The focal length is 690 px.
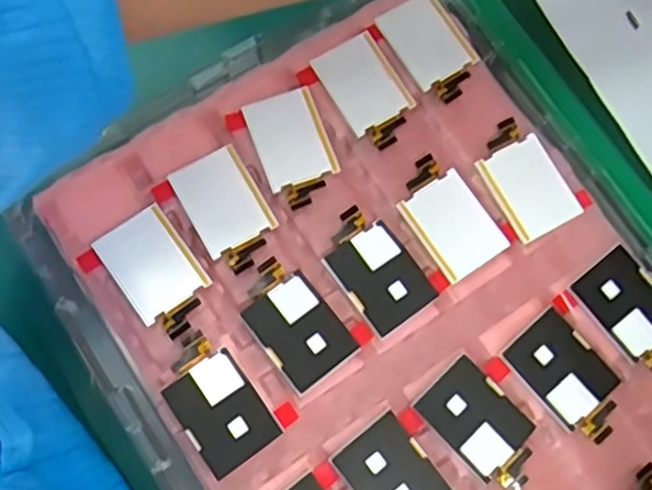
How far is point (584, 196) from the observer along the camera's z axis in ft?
1.11

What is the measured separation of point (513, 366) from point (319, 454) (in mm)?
96

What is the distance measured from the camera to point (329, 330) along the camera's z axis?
31.2 centimetres

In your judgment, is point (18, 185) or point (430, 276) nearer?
point (18, 185)

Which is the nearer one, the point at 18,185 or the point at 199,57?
the point at 18,185

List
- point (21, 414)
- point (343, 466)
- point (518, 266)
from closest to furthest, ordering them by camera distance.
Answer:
point (21, 414) < point (343, 466) < point (518, 266)

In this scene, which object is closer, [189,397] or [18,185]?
[18,185]

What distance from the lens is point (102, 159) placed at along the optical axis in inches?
13.06

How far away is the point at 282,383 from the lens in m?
0.31

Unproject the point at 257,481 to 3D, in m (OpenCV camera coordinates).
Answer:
(-0.030, 0.104, 0.303)

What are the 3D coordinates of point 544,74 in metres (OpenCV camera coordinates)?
(0.114, -0.089, 0.360)

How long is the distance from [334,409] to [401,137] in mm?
133

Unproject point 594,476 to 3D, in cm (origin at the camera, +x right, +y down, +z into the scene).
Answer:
(12.2, 10.5, 31.3)

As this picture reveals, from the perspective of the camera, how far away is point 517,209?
13.13 inches

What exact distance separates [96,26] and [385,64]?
16.5 cm

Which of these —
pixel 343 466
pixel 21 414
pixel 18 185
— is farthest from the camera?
pixel 343 466

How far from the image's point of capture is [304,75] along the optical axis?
1.125 ft

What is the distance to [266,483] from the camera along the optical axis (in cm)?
30.3

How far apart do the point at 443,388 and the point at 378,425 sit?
34 millimetres

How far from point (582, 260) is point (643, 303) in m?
0.03

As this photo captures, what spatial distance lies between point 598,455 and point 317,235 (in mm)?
163

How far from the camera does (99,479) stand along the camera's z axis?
0.979ft

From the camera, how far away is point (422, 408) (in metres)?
0.31
